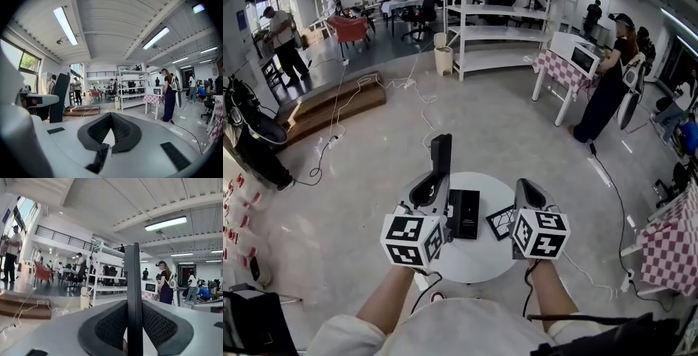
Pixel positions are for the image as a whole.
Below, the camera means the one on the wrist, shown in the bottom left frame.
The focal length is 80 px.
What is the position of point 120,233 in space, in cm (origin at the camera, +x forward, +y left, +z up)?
(338.4, -33.8, 141.5)

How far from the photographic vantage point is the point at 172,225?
2119 mm

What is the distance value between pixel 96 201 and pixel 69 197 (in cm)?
78.1

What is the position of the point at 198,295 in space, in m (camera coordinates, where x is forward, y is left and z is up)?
(2.797, -4.283, -1.626)

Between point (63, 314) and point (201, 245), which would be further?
point (201, 245)

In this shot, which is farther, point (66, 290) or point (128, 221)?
point (66, 290)

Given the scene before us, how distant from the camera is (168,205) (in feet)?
4.527

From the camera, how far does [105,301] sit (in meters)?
2.641

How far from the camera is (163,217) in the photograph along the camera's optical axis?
186.4 cm

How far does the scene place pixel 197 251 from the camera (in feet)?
10.095

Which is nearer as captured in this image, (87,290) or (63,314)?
(63,314)

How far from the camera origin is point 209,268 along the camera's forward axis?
295.0 cm

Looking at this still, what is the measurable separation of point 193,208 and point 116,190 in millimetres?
1954

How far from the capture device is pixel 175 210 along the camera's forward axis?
1.294 metres

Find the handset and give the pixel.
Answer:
(134, 306)

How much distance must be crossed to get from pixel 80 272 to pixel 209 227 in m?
5.027

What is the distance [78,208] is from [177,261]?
554.8 centimetres

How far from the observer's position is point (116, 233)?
10.822 ft
